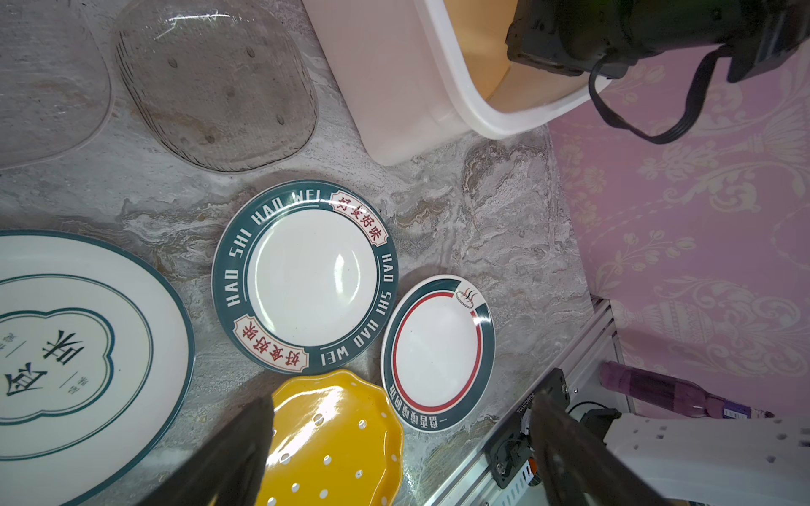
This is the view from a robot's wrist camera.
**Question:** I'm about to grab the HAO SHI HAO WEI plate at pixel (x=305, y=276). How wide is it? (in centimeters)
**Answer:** 18.1 centimeters.

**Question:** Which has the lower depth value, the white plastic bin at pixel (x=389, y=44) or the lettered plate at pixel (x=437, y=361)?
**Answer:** The white plastic bin.

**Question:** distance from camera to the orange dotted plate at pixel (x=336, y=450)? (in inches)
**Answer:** 11.8 inches.

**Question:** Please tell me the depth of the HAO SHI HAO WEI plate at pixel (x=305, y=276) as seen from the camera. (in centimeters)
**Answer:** 29.3 centimeters.

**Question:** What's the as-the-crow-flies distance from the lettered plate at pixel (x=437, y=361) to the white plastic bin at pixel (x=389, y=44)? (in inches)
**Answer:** 13.0 inches.

